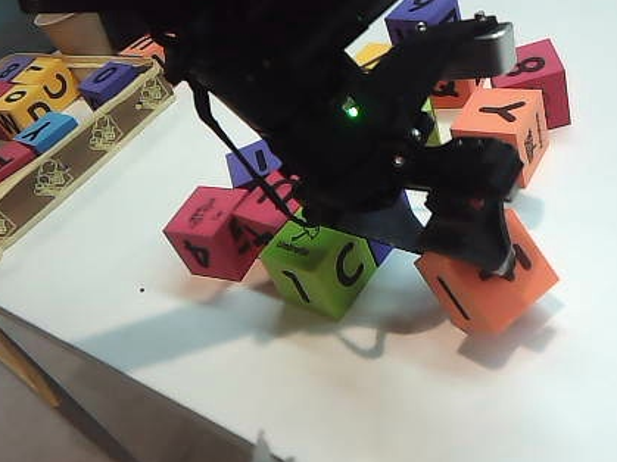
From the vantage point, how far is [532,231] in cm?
44.4

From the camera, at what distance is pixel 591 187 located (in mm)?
453

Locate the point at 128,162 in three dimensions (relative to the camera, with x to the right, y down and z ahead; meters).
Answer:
(-0.186, -0.071, 0.707)

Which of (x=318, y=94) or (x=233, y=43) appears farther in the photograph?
(x=318, y=94)

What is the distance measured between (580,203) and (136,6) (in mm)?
322

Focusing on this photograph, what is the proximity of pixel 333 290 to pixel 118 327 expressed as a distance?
0.615ft

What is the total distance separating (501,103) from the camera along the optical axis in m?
0.47

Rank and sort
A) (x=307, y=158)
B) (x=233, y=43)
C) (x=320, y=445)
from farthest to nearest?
(x=320, y=445), (x=307, y=158), (x=233, y=43)

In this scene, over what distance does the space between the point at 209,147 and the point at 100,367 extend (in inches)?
9.90

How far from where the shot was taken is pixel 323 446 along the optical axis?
38.5 centimetres

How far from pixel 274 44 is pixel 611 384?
246mm

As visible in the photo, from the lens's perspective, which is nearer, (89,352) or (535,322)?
(535,322)

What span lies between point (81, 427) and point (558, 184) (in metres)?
0.92

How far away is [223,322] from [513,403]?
21.5 centimetres

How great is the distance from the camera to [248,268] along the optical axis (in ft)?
1.69

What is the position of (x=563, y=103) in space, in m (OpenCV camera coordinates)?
(0.191, -0.096, 0.494)

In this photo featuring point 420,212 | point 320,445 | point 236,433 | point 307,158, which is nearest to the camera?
point 307,158

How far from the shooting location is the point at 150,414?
1442mm

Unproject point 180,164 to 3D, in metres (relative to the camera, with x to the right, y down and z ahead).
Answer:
(-0.126, -0.066, 0.668)

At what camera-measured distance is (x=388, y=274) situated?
0.46 meters

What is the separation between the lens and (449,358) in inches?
15.58

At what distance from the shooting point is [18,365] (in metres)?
0.76

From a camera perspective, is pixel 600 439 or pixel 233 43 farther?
pixel 600 439
